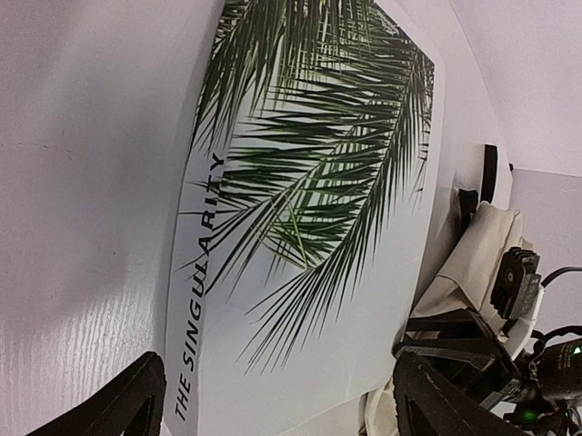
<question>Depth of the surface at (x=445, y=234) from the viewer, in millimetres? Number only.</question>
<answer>355</answer>
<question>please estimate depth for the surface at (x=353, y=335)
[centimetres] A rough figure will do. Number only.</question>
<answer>18</answer>
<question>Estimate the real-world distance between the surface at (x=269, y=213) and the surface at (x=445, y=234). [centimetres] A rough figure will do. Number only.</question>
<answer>31</answer>
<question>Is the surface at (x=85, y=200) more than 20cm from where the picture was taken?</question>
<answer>no</answer>
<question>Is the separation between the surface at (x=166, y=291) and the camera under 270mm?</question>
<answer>yes</answer>
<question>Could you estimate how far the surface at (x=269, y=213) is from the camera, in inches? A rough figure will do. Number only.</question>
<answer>5</answer>
